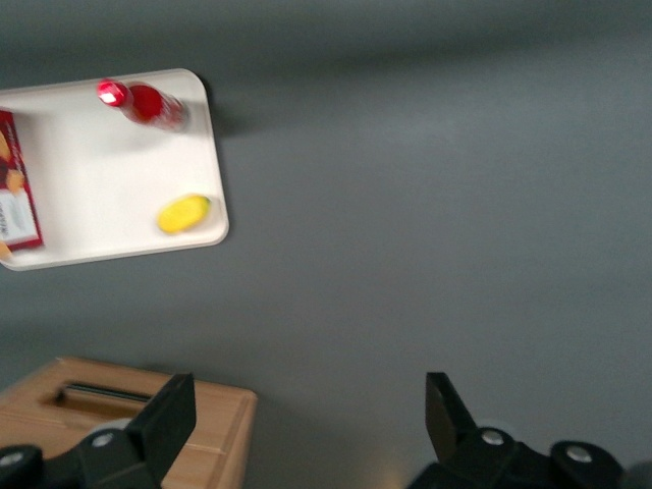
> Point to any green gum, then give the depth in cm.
Can't see any green gum
> Distance of point (154, 29) from the lens? Measure in cm.
About 57.4 cm
> Compute the depth of the tray near (102, 162) in camera coordinates. Measure in cm.
About 60.0 cm
> what is distance between point (53, 351) and point (484, 416)
Measure in cm.
About 75.6 cm
